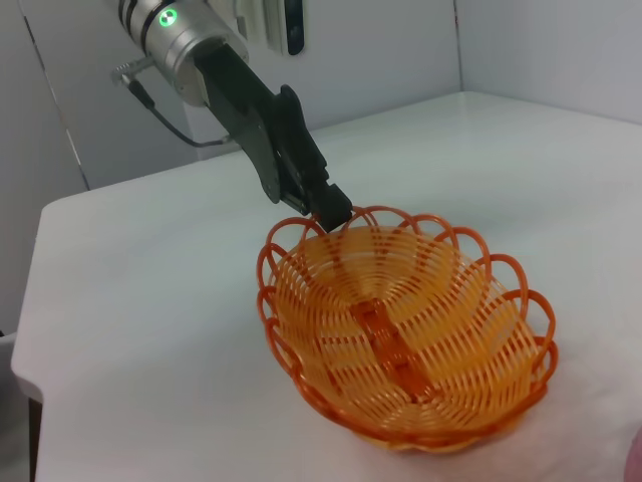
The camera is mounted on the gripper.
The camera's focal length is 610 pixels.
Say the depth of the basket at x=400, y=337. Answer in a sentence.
The camera is separated from the basket at x=400, y=337 by 32.9 cm.
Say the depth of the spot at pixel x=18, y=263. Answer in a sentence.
The camera is separated from the spot at pixel x=18, y=263 by 112.3 cm.
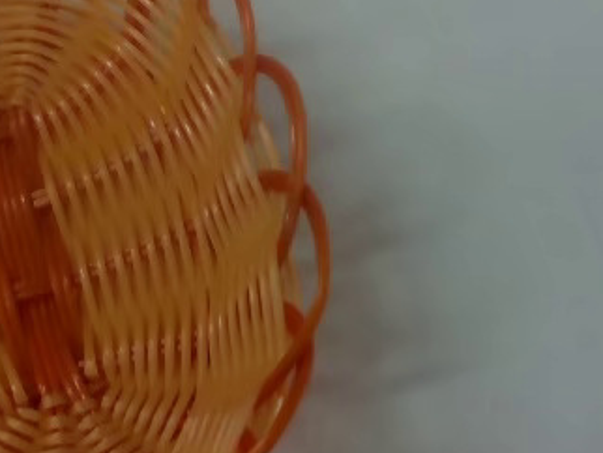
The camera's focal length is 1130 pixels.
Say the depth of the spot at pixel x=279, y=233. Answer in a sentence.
The camera is separated from the spot at pixel x=279, y=233 by 21.6 cm.
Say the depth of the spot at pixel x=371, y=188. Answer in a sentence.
The camera is separated from the spot at pixel x=371, y=188 by 26.3 cm.
